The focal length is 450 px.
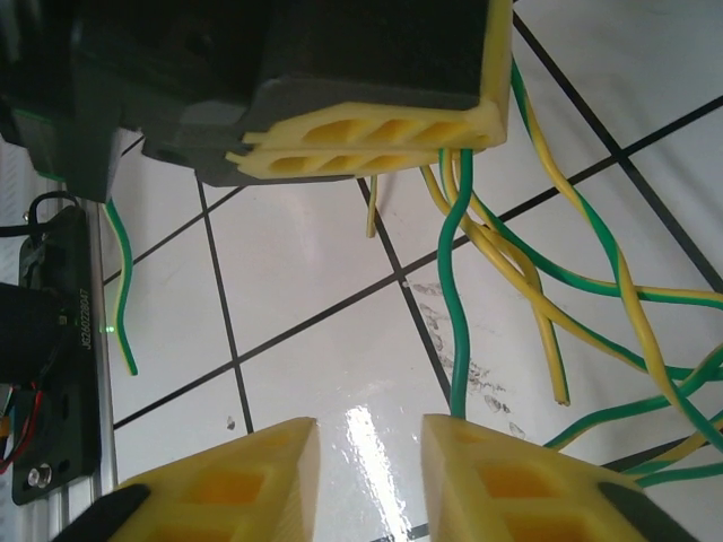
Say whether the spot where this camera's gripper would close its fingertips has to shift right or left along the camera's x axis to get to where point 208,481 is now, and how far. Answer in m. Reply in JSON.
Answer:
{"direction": "left", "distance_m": 0.026}

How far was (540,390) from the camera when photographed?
0.164 m

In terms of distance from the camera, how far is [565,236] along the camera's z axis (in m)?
0.174

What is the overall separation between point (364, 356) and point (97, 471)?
0.186m

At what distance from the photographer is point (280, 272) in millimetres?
236

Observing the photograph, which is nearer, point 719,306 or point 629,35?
point 719,306

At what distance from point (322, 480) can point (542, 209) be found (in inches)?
5.84

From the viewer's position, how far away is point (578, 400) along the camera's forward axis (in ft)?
0.515

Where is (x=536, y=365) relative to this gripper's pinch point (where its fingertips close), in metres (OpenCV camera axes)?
(0.064, -0.001, 0.074)

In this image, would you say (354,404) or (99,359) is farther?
(99,359)

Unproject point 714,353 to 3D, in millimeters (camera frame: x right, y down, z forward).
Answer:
(112, 25, 140)

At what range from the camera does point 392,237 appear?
0.210 meters

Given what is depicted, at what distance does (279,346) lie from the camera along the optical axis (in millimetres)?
224

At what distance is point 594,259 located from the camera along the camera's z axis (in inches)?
6.56

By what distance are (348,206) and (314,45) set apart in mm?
171

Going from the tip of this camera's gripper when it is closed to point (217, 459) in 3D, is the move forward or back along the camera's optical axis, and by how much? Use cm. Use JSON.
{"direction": "back", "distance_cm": 2.1}

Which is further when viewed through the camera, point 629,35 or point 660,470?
point 629,35

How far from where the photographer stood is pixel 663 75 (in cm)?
17.3

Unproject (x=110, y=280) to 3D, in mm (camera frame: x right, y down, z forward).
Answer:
(-173, 3, 305)

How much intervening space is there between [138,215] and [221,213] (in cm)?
8.2

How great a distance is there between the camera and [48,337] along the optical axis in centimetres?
27.8

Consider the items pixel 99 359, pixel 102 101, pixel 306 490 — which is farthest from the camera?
pixel 99 359

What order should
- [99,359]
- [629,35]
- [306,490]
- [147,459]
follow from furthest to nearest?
[99,359] → [147,459] → [629,35] → [306,490]

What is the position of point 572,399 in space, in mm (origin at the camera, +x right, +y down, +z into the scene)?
(75, 44, 158)

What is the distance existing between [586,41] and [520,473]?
19.4 cm

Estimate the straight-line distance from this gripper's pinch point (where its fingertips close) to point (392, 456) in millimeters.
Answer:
99
